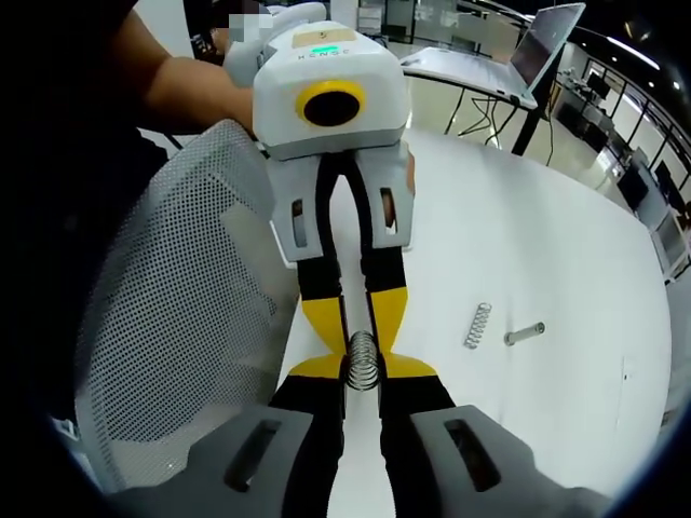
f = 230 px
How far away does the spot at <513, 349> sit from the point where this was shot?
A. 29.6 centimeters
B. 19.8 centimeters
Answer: B
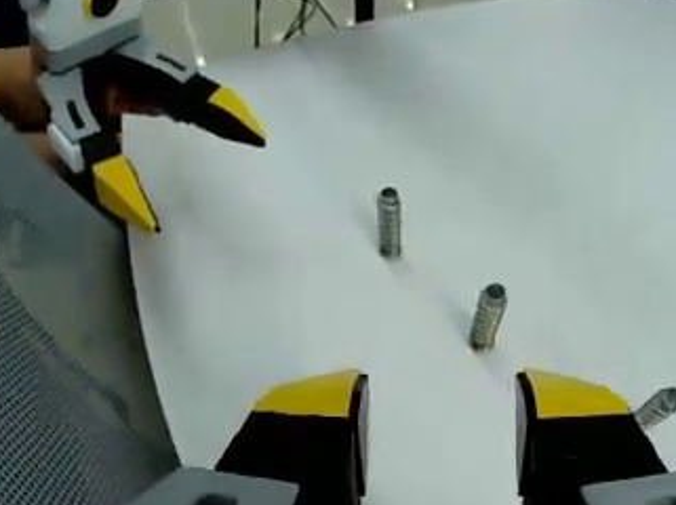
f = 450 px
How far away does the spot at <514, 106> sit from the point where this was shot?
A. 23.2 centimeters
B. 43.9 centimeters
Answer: B
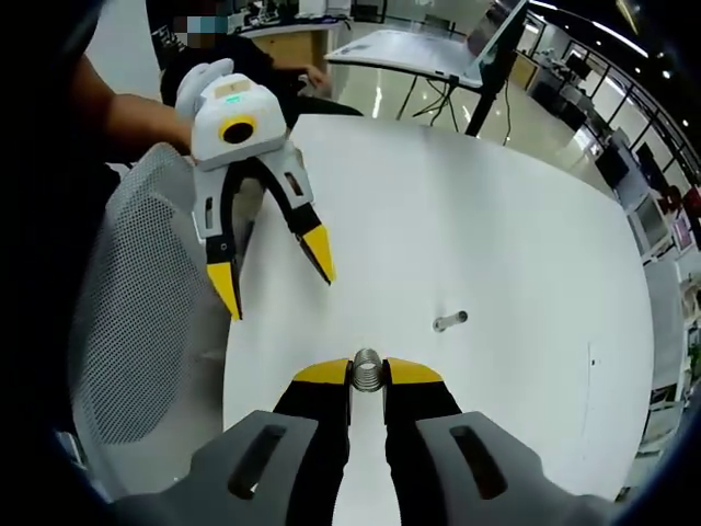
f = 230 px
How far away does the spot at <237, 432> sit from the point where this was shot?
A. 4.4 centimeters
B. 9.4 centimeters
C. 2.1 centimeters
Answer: A
